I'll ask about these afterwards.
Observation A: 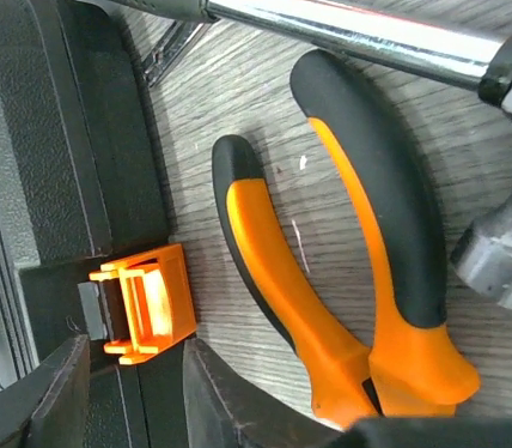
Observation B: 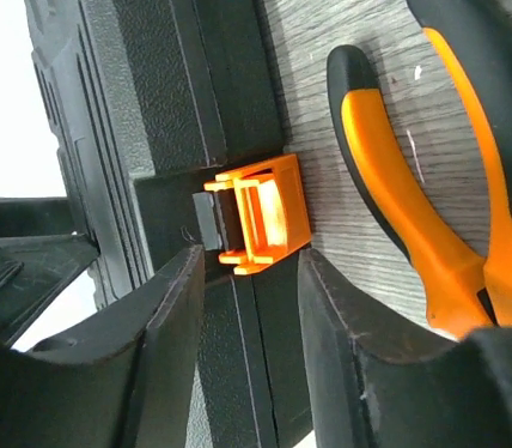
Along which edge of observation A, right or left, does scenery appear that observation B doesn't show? right
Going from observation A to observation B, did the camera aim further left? yes
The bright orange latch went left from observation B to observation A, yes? yes
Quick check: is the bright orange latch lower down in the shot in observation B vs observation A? no
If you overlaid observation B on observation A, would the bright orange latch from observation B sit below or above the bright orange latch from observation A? above
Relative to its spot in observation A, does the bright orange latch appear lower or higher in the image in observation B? higher
